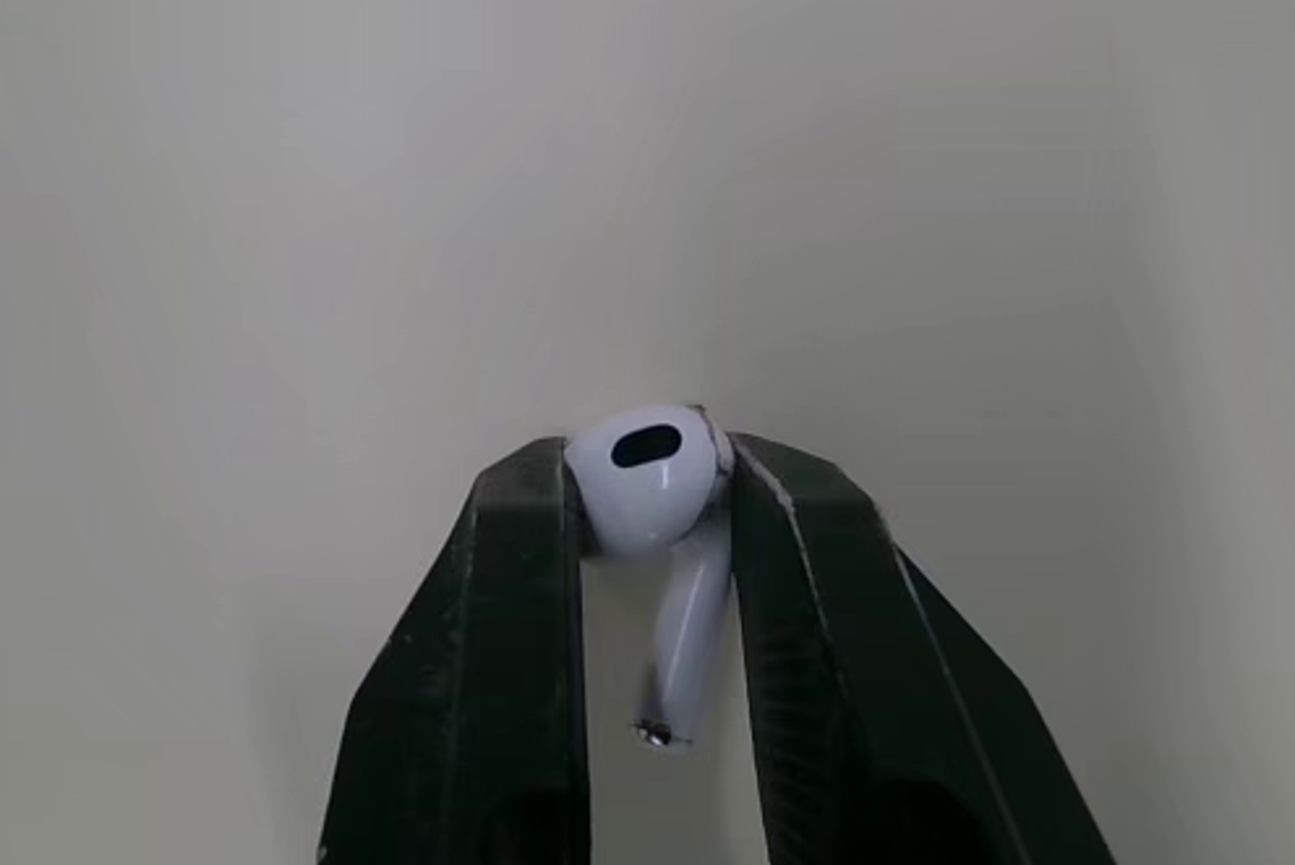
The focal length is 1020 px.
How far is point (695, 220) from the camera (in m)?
0.10
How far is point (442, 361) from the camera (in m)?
0.10
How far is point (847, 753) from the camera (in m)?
0.06
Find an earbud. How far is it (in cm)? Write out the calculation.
Location: (654, 469)
Opposite edges: (637, 409), (708, 687)
Apparent size = √((708 − 637)² + (687 − 409)²) = 287 px
Physical size ≈ 2.7 cm
Depth = focal length × physical size / apparent size = 1020 × 2.7 / 287 = 9.6 cm
